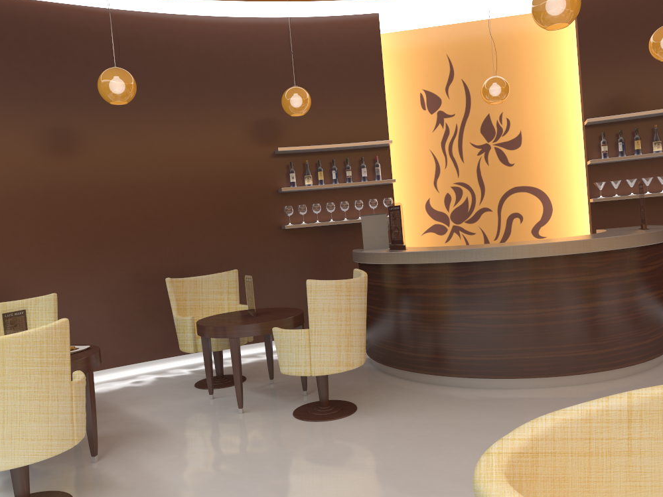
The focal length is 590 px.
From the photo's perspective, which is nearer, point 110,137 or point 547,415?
point 547,415

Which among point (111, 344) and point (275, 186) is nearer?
point (111, 344)

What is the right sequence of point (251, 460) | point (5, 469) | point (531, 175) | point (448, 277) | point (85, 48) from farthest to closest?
point (531, 175), point (85, 48), point (448, 277), point (251, 460), point (5, 469)

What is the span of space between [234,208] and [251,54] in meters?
1.76

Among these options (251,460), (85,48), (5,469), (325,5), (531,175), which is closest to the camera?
(5,469)

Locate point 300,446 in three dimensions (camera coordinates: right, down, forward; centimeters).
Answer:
(-20, 124, 369)

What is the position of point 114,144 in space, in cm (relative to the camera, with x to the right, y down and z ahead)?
(-225, -107, 609)

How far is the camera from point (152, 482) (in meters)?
3.34

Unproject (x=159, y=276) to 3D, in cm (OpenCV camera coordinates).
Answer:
(-184, 30, 630)

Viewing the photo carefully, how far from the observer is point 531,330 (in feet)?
14.5

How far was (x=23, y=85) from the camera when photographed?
222 inches

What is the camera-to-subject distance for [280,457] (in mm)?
3544

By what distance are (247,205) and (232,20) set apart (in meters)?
2.08

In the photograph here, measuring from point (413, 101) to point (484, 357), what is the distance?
416 cm

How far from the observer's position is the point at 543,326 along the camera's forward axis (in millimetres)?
4397

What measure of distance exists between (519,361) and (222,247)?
351 cm

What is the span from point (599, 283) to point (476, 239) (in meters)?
3.21

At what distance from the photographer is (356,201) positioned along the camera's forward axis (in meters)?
6.78

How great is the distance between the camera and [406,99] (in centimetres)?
765

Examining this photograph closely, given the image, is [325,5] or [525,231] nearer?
[325,5]

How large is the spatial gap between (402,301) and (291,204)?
2.38 metres

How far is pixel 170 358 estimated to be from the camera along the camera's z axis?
254 inches

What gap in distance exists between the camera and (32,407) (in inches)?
110
